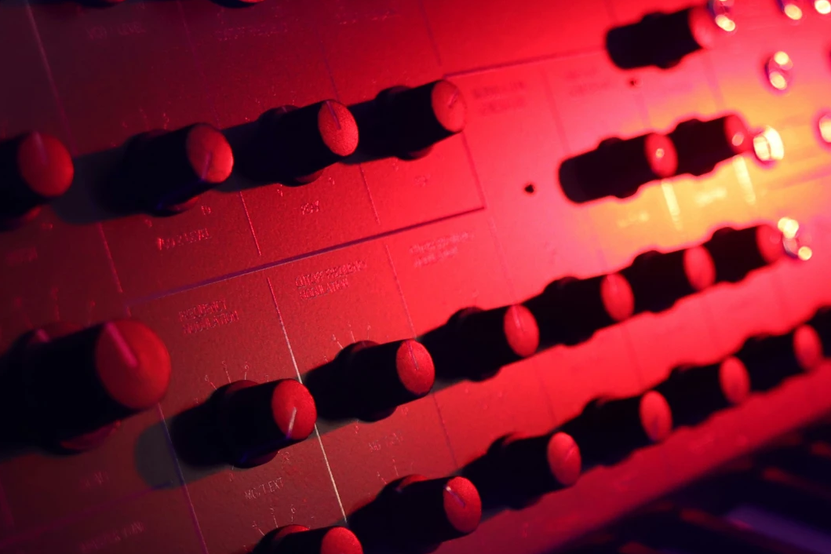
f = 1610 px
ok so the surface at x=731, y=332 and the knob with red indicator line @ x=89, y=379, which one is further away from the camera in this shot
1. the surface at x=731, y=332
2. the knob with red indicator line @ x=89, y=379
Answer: 1.
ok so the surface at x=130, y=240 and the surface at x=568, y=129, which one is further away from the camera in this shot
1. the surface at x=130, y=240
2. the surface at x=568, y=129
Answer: 2.
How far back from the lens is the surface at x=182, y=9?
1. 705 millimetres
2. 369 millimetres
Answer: 2.
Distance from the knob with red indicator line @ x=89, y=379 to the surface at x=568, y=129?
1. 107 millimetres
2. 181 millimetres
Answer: 2.
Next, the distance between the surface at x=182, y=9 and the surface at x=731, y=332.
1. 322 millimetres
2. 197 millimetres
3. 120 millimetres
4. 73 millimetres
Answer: 2.
